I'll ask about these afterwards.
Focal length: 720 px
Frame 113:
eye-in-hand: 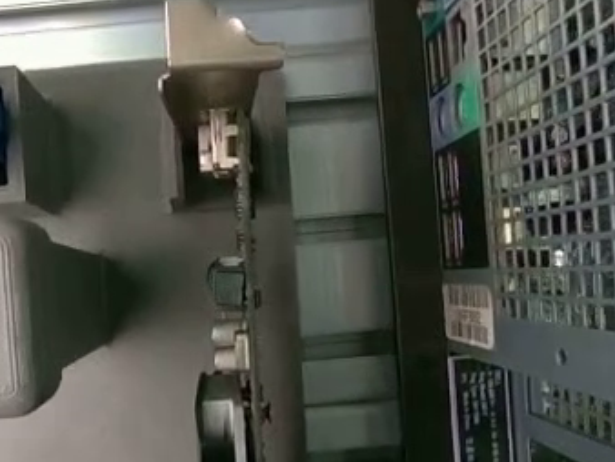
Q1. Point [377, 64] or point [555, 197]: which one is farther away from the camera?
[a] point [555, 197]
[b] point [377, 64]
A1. [b]

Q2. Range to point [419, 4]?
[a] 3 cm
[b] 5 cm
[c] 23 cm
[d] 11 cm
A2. [c]

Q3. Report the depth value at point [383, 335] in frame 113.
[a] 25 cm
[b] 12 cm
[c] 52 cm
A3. [a]

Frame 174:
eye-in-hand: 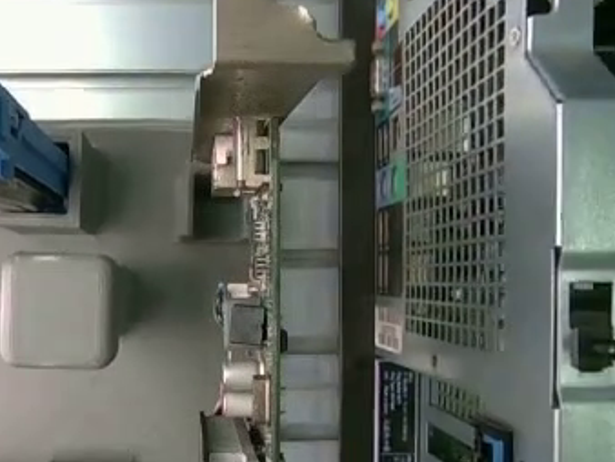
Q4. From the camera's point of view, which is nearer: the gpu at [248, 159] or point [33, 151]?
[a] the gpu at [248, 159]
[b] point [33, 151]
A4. [a]

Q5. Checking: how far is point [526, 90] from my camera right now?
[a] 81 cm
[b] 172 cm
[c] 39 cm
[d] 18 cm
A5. [d]

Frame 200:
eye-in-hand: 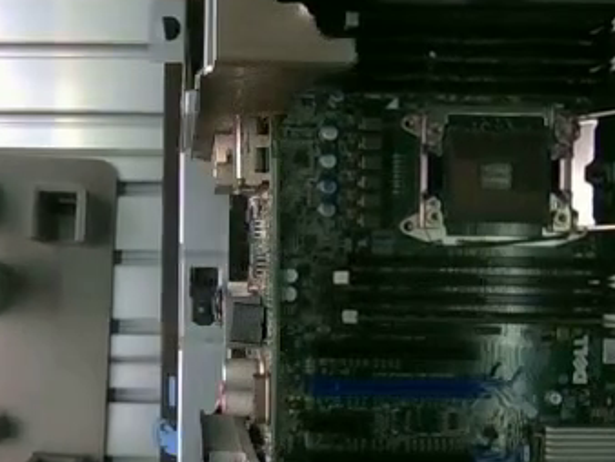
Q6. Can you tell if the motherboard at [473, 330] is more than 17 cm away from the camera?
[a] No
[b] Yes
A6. [b]

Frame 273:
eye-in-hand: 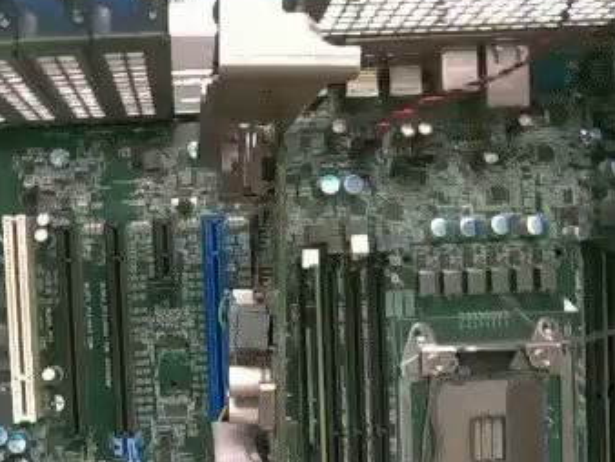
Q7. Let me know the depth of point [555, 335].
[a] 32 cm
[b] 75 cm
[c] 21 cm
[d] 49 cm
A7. [a]

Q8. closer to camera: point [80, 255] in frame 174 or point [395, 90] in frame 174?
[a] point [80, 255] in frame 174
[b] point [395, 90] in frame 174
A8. [a]

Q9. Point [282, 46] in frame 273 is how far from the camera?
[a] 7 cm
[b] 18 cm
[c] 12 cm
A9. [c]

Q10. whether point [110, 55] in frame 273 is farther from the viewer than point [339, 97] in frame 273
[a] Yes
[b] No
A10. [b]

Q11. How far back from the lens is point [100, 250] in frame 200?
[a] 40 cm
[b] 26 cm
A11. [a]

